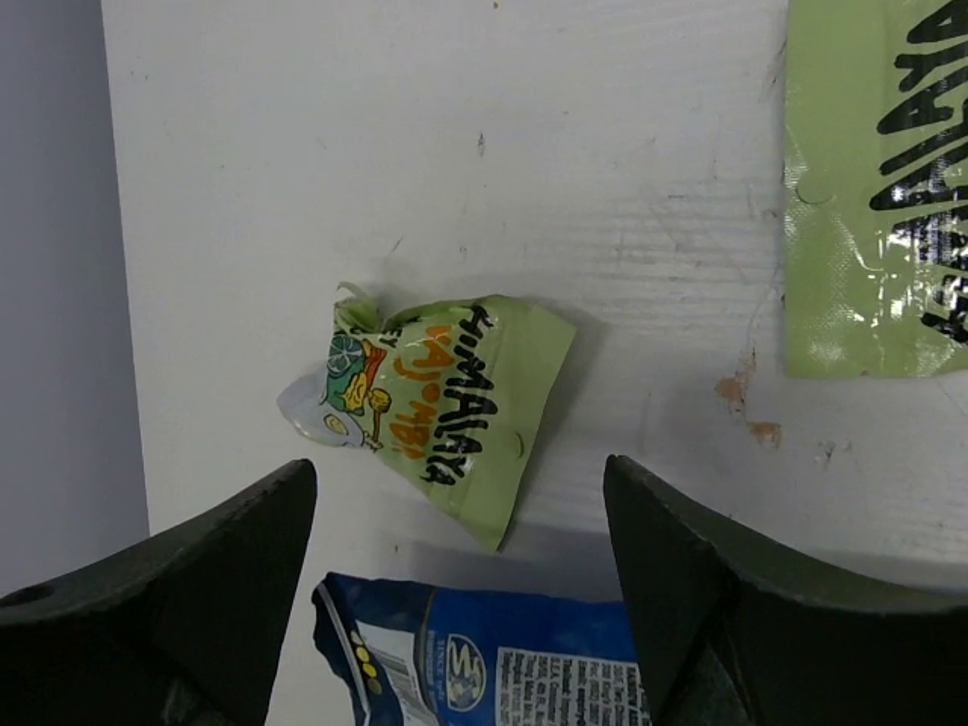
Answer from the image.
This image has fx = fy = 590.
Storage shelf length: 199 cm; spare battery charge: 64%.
Teleop check — nudging the hand 0.089 meters forward, would it still be short of the green packet at (x=446, y=406)? -> Nope.
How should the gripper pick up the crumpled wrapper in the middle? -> Close the fingers gently around its bunched-up part, since it's light and flexible.
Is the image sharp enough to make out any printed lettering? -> Yes, the larger lettering is readable, though the fine print is too soft to read well.
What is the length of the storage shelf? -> 199 cm
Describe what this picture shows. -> Two green wrappers, one of them crumpled and twisted, and a blue packet lie on a scuffed whitish surface, with two dark gripper fingers at the bottom of the view.
